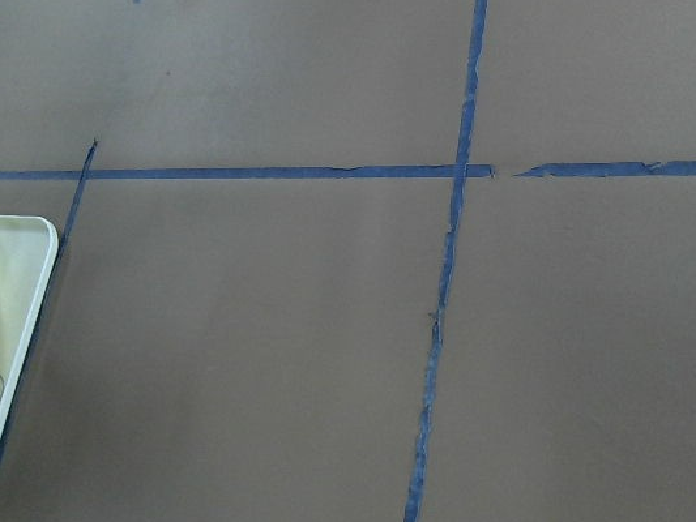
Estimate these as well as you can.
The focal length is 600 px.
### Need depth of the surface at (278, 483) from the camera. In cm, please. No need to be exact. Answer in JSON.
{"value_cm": 44}

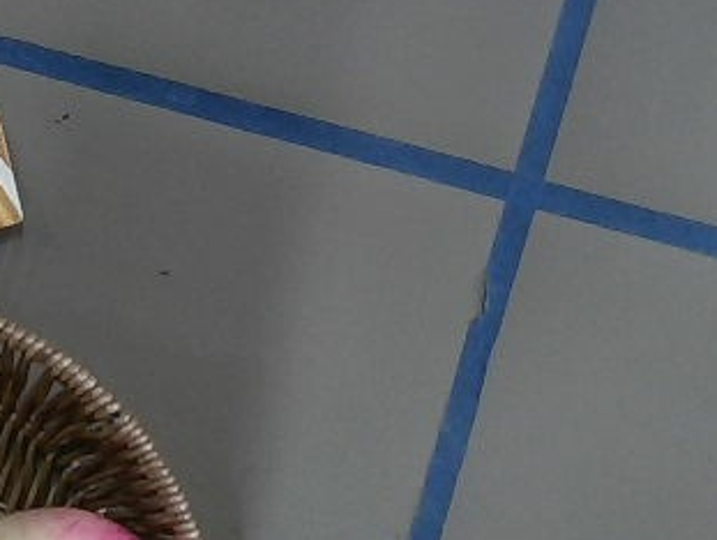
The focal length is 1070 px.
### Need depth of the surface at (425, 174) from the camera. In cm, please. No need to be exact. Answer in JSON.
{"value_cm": 36}

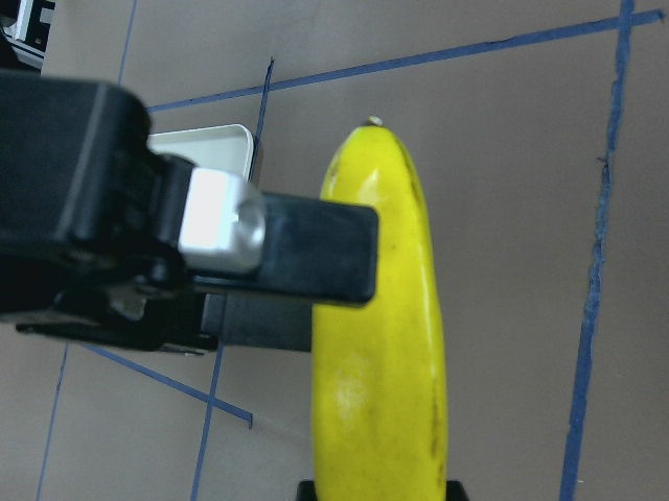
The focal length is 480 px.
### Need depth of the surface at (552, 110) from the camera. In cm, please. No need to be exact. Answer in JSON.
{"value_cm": 39}

